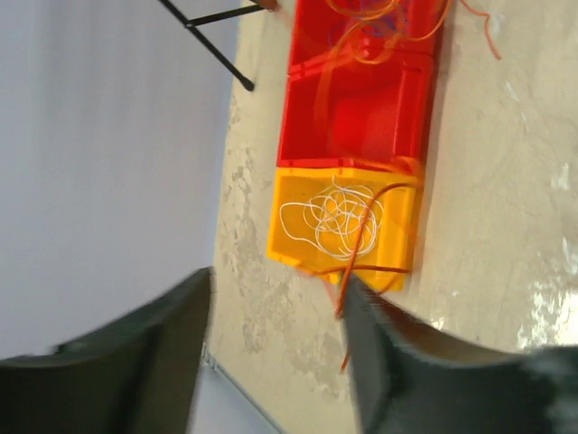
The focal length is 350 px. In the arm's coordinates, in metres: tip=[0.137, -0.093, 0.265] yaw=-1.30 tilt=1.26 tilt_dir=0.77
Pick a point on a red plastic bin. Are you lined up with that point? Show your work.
Red plastic bin: pixel (377, 101)
Spot straight below the gripper: (530, 275)
Gap right in the image ≈ -0.144 m
Gap up in the image ≈ 0.209 m
Image right, in the arm's axes = (cos(yaw), sin(yaw)) = (cos(-1.30), sin(-1.30)) = (0.267, -0.964)
Image up, in the arm's axes = (-sin(yaw), cos(yaw)) = (0.964, 0.267)
Move = gap right × image right + gap up × image up = -0.144 × (0.267, -0.964) + 0.209 × (0.964, 0.267) = (0.163, 0.195) m
New position = tip + move = (0.137, -0.093) + (0.163, 0.195) = (0.300, 0.102) m
Distance to move = √(0.163² + 0.195²) = 0.254 m
Lined up (within 0.02 m)? 0.254 ≥ 0.02, so no
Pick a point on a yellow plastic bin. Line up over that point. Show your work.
Yellow plastic bin: pixel (295, 184)
Spot straight below the gripper: (530, 275)
Gap right in the image ≈ -0.243 m
Gap up in the image ≈ 0.117 m
Image right, in the arm's axes = (cos(yaw), sin(yaw)) = (cos(-1.30), sin(-1.30)) = (0.267, -0.964)
Image up, in the arm's axes = (-sin(yaw), cos(yaw)) = (0.964, 0.267)
Move = gap right × image right + gap up × image up = -0.243 × (0.267, -0.964) + 0.117 × (0.964, 0.267) = (0.048, 0.265) m
New position = tip + move = (0.137, -0.093) + (0.048, 0.265) = (0.185, 0.172) m
Distance to move = √(0.048² + 0.265²) = 0.269 m
Already lined up (within 0.02 m)? 0.269 ≥ 0.02, so no
